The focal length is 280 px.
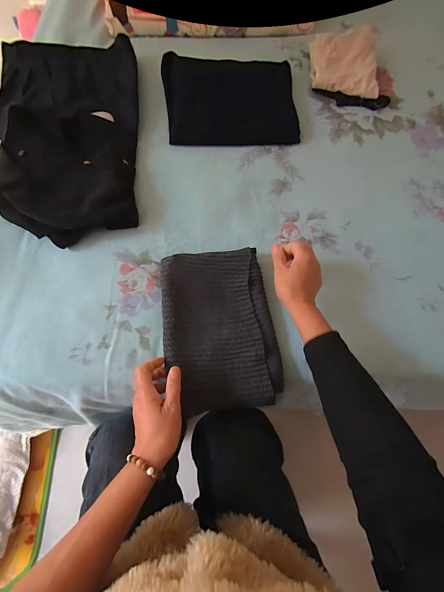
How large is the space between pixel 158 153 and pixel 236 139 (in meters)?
0.19

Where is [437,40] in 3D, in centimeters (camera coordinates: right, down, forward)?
(61.7, -73.2, 79.1)

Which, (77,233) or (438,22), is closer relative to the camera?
(77,233)

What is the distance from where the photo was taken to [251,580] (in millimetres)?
238

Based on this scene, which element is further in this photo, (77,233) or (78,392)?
(77,233)

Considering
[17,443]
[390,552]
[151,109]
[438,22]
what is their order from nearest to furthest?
[390,552] < [151,109] < [17,443] < [438,22]

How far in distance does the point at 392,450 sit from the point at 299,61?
90.8cm

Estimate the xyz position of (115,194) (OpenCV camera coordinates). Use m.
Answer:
(-0.207, -0.197, 0.538)

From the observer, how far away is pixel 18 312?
18.03 inches

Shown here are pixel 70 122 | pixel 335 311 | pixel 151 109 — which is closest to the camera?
pixel 335 311

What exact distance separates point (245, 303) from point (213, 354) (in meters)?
0.10

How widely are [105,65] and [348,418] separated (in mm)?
885

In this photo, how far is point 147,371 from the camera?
0.40m

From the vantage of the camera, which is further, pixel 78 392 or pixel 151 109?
pixel 151 109

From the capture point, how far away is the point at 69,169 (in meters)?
0.54

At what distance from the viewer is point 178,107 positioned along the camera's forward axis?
63.2cm

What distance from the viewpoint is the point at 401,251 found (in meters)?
0.54

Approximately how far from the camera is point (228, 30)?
777 mm

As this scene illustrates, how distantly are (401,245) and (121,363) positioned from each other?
0.56 m

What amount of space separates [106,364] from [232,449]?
0.24 m

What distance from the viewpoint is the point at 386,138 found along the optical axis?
0.67 metres

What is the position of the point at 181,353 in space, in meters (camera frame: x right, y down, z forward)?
(-0.065, 0.092, 0.440)

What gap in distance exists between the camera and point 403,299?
508 millimetres
